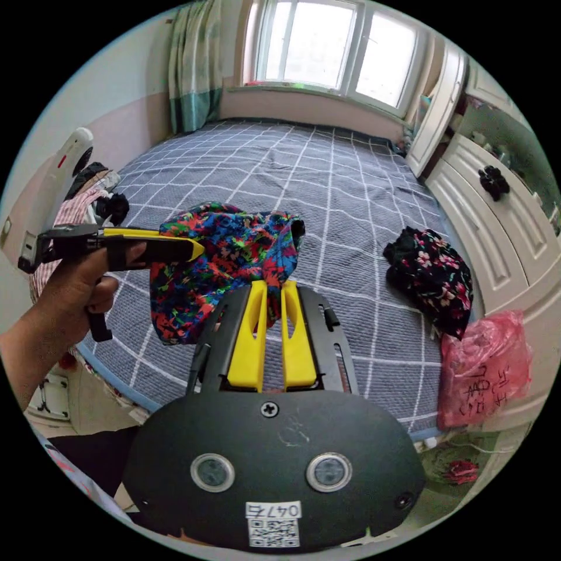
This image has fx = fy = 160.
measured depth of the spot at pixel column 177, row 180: 52.5 centimetres
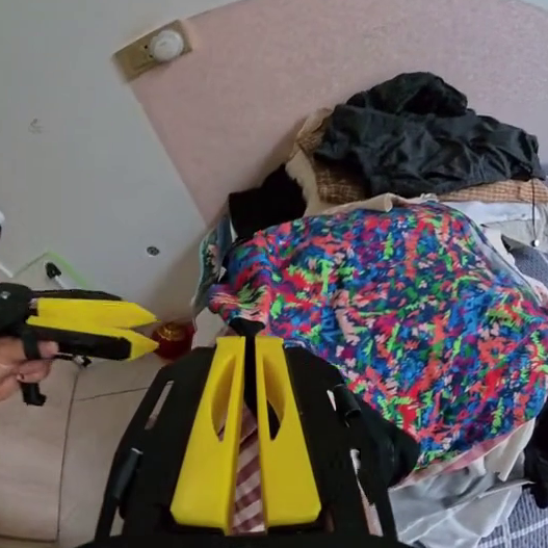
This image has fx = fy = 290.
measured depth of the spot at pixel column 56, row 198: 70.9 centimetres
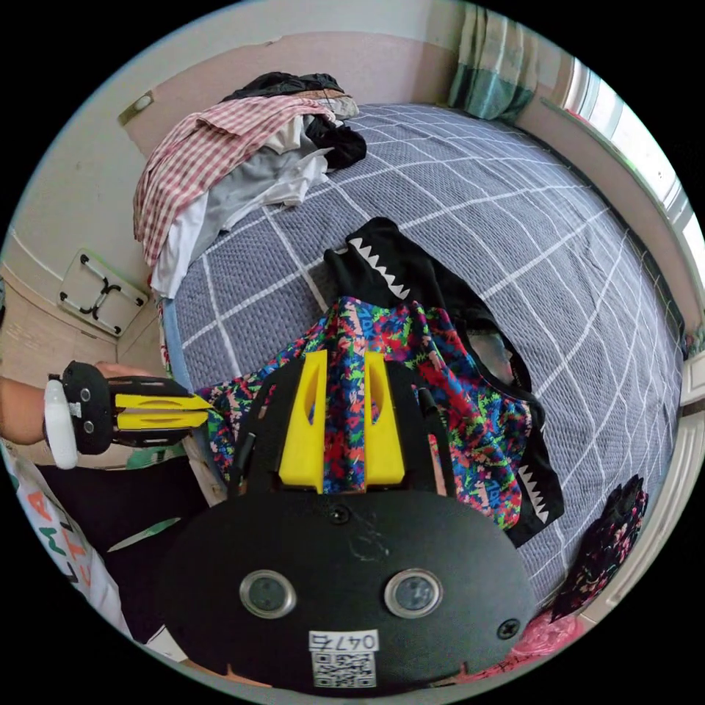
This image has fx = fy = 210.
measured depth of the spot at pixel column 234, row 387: 22.6 centimetres
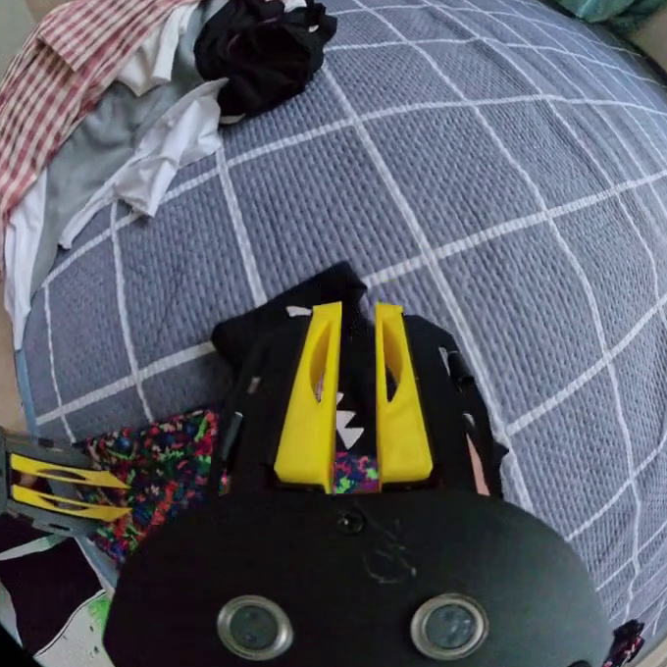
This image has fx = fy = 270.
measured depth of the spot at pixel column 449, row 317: 20.7 centimetres
